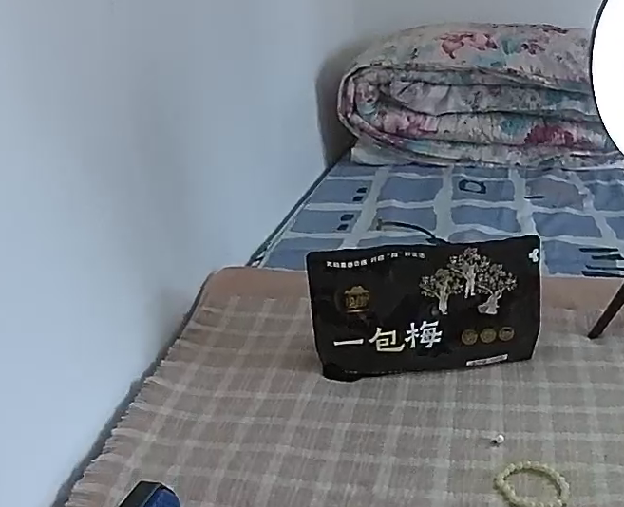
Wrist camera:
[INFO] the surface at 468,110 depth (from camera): 128.7 cm.
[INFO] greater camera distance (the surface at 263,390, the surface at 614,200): The surface at 614,200.
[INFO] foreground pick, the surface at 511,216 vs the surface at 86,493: The surface at 86,493.
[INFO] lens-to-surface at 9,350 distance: 45.3 cm.
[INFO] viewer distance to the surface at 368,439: 51.9 cm.
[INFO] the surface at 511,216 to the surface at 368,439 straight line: 64.1 cm.
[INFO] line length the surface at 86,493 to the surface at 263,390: 21.5 cm.
